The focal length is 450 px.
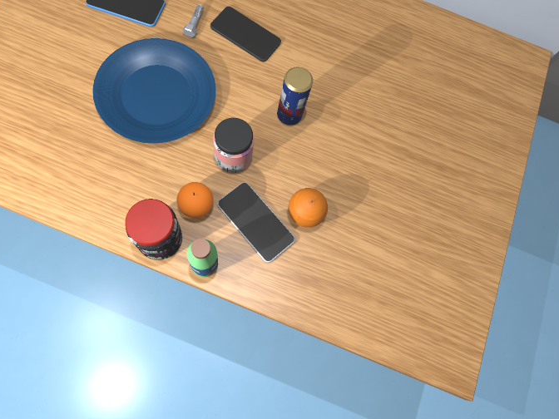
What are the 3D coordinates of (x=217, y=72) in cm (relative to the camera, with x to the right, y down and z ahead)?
(-13.2, -29.1, 95.8)

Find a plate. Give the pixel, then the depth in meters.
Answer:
[154, 91], 0.924 meters

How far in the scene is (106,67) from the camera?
2.984ft

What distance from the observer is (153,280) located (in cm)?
158.3

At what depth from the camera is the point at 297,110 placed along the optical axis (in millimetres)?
877

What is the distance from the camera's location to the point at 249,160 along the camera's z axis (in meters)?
0.865

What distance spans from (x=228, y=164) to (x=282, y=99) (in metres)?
0.163

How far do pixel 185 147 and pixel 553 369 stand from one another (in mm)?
1565

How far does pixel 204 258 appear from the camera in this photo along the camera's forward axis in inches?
28.34

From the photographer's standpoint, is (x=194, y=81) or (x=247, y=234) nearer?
(x=247, y=234)

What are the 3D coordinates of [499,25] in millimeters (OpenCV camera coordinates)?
(515, -431, 1063)

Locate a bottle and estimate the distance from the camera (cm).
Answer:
(203,257), 70.5 cm

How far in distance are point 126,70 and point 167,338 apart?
3.109 ft

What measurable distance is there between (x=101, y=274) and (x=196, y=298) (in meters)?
0.343

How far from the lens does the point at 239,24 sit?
3.251 ft

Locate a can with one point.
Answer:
(294, 96)

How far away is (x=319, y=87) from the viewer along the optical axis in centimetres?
97.4

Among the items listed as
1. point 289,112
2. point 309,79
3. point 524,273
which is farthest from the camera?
point 524,273

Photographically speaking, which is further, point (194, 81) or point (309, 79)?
point (194, 81)

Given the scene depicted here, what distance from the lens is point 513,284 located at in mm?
1727

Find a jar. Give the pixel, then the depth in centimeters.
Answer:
(154, 229), 72.2 centimeters
